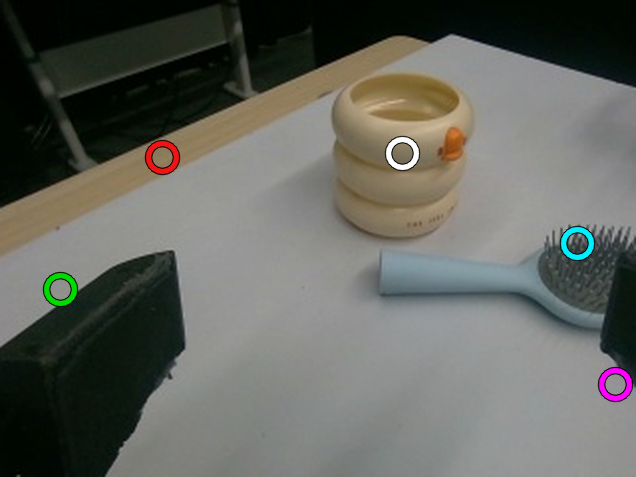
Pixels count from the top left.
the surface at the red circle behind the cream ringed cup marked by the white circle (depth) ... 0.20 meters
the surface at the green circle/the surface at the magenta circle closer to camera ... The surface at the magenta circle
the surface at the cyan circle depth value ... 0.29 meters
